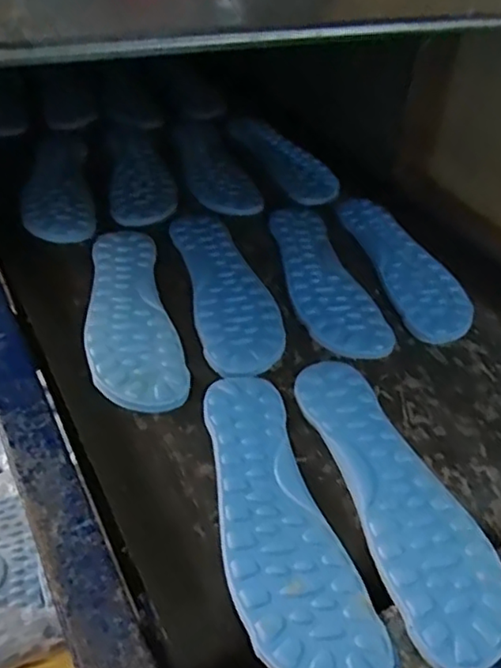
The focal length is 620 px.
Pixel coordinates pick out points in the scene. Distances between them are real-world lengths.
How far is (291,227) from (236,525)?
1.372ft

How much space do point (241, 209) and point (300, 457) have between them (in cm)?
40.7

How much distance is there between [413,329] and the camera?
62.4 cm

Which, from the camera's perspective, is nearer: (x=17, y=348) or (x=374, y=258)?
(x=17, y=348)

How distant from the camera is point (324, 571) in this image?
1.328 feet

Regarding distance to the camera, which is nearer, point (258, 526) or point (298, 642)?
point (298, 642)

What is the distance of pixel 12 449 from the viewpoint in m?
0.47

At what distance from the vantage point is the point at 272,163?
2.909 ft

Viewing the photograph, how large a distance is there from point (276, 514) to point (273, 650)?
9.8 centimetres

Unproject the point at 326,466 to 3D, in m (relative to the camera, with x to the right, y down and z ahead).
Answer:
(0.061, 0.105, 0.490)

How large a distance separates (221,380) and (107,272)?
0.20 metres

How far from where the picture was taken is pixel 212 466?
478 mm

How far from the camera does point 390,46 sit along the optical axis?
0.80 m

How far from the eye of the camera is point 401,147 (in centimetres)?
83.8

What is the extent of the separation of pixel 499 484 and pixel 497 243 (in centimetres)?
37.4

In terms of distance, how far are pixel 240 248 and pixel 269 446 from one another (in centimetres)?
29.3

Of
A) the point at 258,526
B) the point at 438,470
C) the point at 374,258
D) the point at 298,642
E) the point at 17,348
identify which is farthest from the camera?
the point at 374,258

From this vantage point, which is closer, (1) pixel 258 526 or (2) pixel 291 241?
(1) pixel 258 526

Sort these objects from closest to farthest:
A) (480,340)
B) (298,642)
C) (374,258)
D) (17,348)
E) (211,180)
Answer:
(298,642)
(17,348)
(480,340)
(374,258)
(211,180)

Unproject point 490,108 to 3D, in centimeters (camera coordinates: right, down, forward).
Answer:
(28.8, -27.0, 75.9)

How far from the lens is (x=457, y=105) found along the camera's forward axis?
0.79 metres

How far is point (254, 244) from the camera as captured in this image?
0.73 metres

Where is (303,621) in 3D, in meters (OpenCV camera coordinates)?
(0.032, 0.178, 0.375)
